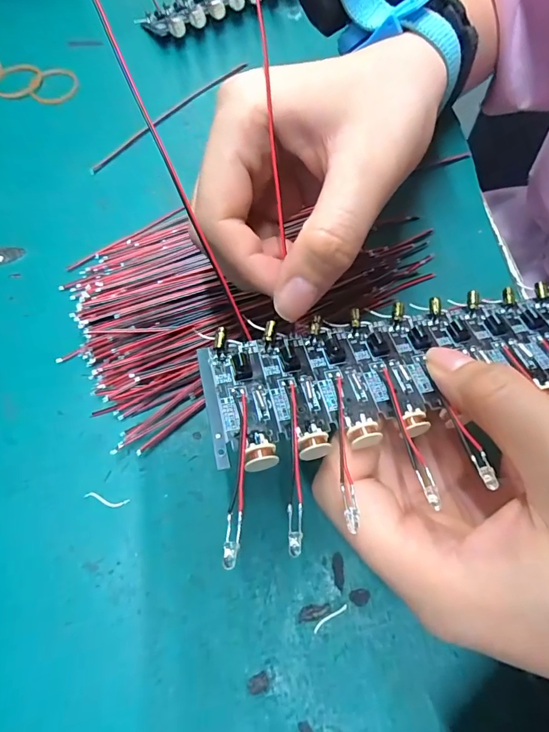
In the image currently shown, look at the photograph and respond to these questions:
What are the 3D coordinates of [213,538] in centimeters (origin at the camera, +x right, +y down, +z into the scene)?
(-2.3, 6.6, 17.6)

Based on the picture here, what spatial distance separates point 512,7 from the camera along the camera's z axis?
216 mm

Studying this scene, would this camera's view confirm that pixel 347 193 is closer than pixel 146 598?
Yes

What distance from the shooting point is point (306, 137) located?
135mm

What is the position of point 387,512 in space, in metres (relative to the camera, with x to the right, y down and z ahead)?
(0.031, 0.039, 0.122)

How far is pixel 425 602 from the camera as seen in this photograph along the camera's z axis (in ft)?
0.362

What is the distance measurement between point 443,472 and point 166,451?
0.358ft

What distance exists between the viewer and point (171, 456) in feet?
0.614

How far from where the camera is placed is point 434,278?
216 mm

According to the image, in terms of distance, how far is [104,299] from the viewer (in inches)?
7.93

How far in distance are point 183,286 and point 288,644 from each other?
0.149 meters

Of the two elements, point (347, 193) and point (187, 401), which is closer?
point (347, 193)

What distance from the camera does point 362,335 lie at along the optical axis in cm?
15.2

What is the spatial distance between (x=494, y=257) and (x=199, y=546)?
0.200 meters

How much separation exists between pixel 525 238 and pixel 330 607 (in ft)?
1.037

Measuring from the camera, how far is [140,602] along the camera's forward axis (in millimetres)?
168

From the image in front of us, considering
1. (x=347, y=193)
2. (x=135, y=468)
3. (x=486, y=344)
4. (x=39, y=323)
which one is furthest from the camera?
(x=39, y=323)

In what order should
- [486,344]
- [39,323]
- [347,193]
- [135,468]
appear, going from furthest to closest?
[39,323] > [135,468] > [486,344] > [347,193]

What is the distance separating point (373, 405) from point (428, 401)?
0.72 inches

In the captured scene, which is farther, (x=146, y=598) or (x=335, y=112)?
(x=146, y=598)

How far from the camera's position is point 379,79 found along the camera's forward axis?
0.138m

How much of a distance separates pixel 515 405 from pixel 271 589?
11.1cm

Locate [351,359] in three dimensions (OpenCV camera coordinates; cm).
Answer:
(2.6, -0.3, 14.6)
